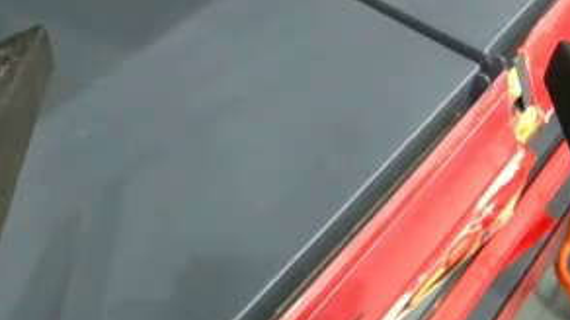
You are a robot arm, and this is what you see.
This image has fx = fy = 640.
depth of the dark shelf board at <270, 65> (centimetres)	29.2
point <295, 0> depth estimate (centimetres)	31.8
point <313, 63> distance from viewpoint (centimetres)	29.3
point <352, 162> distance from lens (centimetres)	26.3
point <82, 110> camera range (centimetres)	27.7
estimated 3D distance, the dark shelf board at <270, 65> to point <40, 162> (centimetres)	10.9
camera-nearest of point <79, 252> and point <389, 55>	point <79, 252>
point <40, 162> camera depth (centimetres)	26.1
